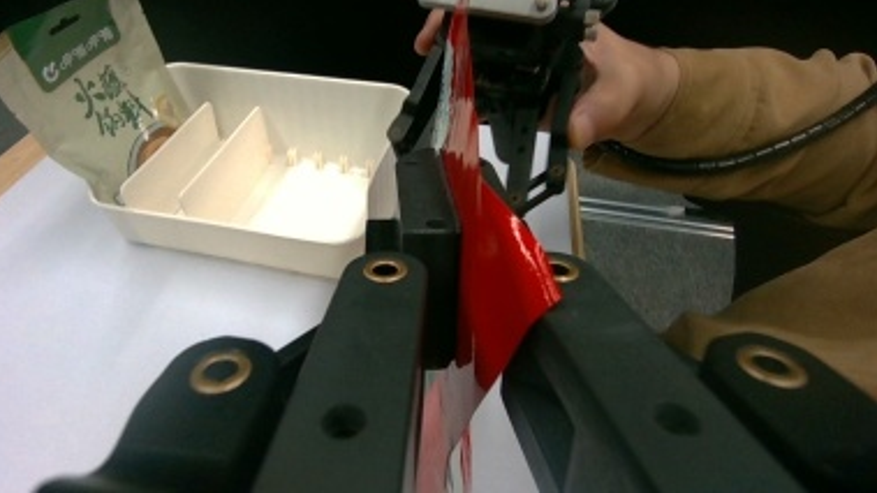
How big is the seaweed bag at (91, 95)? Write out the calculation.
Physical span ~ 12.0 cm
Opposite edges: (52, 9), (127, 173)
Apparent span = sqrt((127 - 52)**2 + (173 - 9)**2) = 180 px
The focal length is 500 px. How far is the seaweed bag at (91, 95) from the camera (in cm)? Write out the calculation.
Distance = focal length * physical span / apparent span = 500 * 12.0 / 180 = 33.3 cm
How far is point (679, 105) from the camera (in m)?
0.299
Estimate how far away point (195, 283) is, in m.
0.380
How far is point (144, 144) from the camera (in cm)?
40.3
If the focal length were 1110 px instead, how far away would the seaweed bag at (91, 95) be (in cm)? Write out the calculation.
Distance = focal length * physical span / apparent span = 1110 * 12.0 / 180 = 74.0 cm
